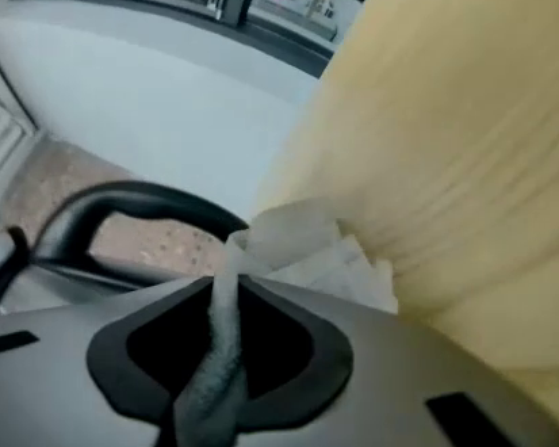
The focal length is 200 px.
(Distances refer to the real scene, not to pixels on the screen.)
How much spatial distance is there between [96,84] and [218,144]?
64.6 centimetres

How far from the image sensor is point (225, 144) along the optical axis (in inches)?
31.46

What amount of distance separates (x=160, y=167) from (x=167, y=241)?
0.540 meters

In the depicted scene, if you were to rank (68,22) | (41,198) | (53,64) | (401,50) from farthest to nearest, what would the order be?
(41,198) > (53,64) > (68,22) > (401,50)

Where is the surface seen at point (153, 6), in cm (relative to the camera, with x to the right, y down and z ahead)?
(-44.0, -82.4, 39.8)

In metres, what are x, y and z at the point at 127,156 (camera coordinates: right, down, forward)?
(-0.991, -0.410, 1.050)

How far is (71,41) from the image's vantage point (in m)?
0.307

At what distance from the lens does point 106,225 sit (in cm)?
113.0

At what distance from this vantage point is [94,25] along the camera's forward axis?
0.309 meters

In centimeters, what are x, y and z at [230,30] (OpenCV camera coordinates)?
(-13.9, -68.9, 51.6)

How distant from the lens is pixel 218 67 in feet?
1.597

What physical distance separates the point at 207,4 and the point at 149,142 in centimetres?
73.7

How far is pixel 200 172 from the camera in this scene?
106.0cm

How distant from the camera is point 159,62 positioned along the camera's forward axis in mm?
447

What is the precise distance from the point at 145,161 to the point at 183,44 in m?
0.857

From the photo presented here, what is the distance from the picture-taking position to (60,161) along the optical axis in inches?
38.80

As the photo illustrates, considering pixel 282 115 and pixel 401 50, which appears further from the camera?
pixel 282 115

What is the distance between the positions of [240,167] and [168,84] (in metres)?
0.498

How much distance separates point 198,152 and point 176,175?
1.218 ft

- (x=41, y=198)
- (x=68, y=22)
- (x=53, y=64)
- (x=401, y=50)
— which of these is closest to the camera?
(x=401, y=50)

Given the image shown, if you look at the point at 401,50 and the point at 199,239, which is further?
the point at 199,239

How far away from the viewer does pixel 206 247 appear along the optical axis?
1.436 meters

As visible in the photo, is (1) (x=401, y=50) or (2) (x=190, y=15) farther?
(2) (x=190, y=15)
